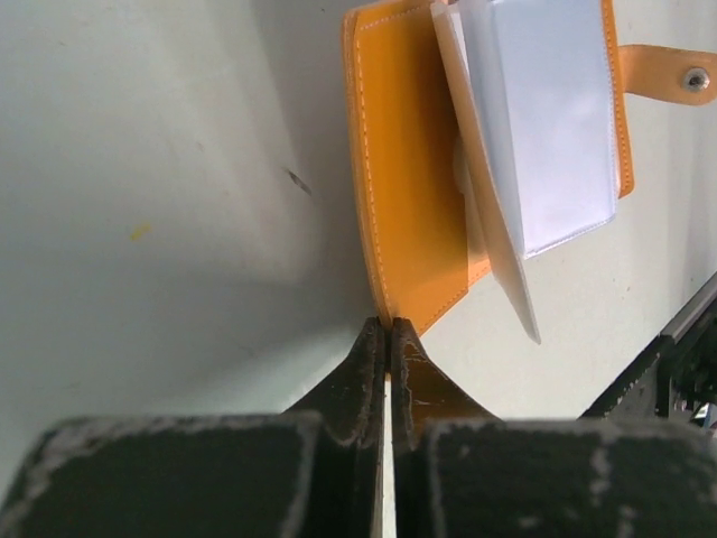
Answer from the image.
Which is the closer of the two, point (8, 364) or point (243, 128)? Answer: point (8, 364)
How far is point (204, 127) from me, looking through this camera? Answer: 0.118 m
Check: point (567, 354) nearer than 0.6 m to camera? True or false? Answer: true
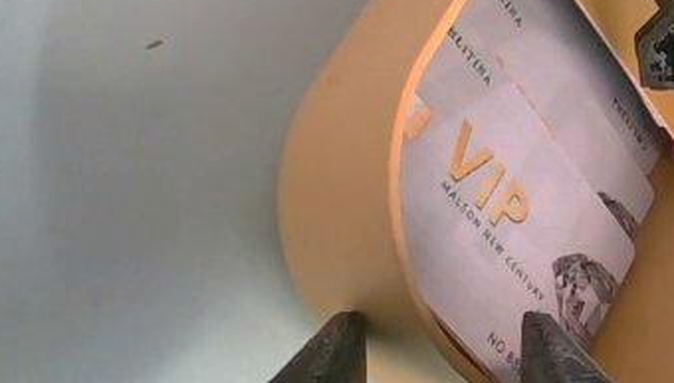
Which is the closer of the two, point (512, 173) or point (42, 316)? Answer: point (42, 316)
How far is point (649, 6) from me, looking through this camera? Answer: 0.211 m
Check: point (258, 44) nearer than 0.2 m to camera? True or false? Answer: true
